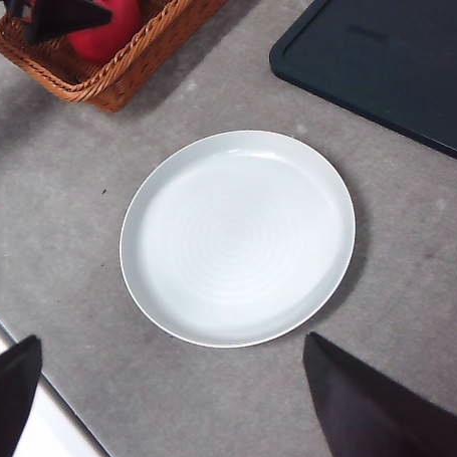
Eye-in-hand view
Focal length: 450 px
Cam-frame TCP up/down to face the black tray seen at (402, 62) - up
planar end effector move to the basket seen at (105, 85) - 6.1 cm to the left, 5.3 cm up
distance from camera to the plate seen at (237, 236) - 36.6 cm
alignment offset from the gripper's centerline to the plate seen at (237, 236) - 5.2 cm to the right, 5.8 cm down
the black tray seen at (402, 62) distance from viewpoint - 37.8 cm
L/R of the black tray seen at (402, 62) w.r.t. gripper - right
